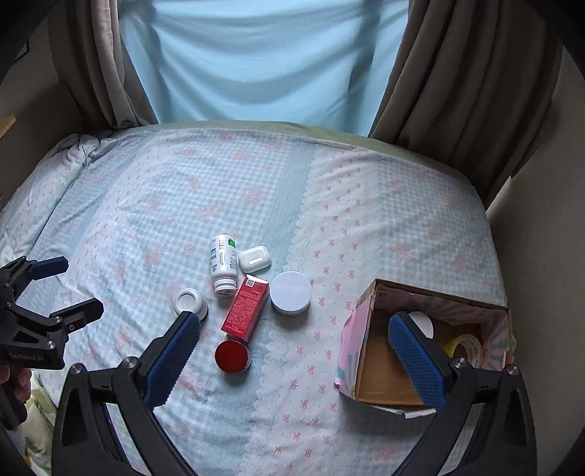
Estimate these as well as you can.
How far from pixel (x=342, y=340) is pixel (x=383, y=434)?
Options: 0.33 m | 0.12 m | 0.20 m
0.20 m
I want to know how far pixel (x=417, y=245) is from pixel (x=222, y=271).
Options: 0.61 m | 0.27 m | 0.41 m
0.41 m
Pixel (x=222, y=271) vs pixel (x=139, y=180): is the first one farther from the camera?
Options: Yes | No
No
